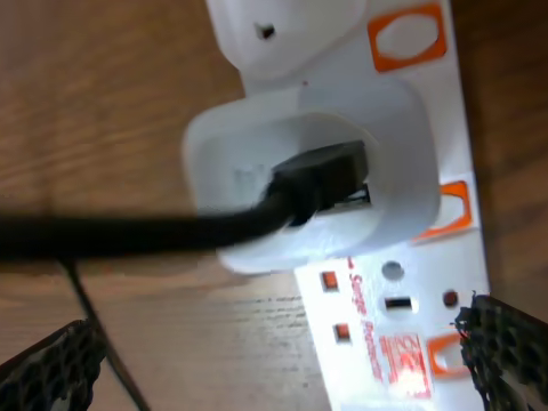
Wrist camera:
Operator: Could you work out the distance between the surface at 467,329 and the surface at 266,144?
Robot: Somewhere around 6.9 centimeters.
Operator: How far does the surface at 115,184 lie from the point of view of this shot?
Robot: The depth is 18.5 centimeters.
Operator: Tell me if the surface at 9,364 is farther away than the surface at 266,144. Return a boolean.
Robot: False
